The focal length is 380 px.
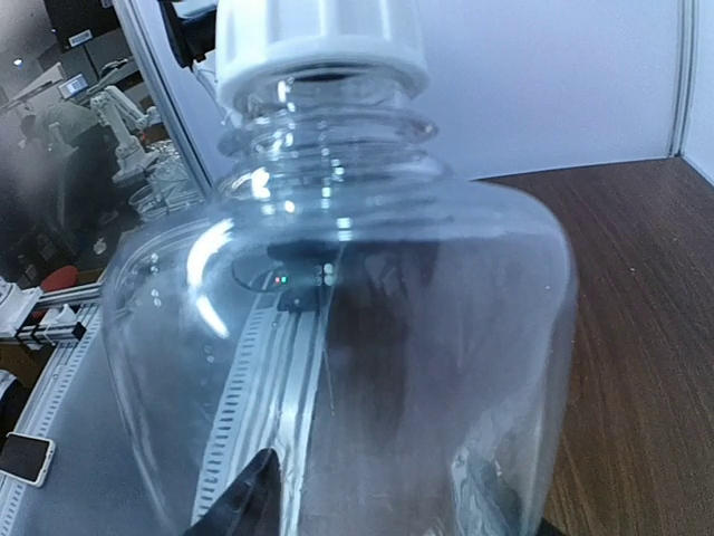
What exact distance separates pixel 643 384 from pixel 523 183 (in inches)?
15.94

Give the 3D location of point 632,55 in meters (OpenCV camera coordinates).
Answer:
(0.499, -0.390, 0.502)

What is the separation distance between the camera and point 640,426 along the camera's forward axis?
27.2 cm

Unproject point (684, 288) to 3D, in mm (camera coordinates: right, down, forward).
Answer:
(410, 29, 361)

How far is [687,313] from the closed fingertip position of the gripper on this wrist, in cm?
45.9

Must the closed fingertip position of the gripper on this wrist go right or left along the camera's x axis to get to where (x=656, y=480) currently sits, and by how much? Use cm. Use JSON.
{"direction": "right", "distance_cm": 26.1}

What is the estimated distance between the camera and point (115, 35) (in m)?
0.564

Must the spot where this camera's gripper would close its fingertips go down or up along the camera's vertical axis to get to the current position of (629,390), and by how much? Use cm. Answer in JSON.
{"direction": "down", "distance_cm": 7.1}

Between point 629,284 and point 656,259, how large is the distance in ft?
0.232

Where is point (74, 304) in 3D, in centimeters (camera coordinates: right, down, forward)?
(-63.1, 8.4, 65.9)

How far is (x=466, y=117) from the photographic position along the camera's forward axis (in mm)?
613

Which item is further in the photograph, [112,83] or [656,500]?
[112,83]

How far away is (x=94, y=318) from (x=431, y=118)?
29.02 inches

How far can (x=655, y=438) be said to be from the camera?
25.7 cm

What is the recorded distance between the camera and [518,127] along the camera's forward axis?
618 millimetres

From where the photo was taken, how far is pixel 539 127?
614 mm

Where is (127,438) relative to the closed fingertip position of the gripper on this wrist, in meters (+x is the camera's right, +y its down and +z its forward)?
(-0.308, 0.170, 0.300)

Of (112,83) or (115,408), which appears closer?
(115,408)

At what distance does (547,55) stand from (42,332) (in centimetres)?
110.8

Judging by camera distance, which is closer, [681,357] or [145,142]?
[681,357]

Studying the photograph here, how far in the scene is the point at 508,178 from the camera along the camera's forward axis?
632 mm

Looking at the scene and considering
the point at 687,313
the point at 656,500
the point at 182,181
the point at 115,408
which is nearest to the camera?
the point at 656,500

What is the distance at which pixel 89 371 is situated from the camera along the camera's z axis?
1.642 feet

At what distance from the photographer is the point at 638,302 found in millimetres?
373

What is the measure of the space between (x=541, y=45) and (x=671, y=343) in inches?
19.79

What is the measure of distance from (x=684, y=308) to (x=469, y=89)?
473mm

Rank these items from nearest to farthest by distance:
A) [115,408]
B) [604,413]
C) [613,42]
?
[604,413] < [115,408] < [613,42]
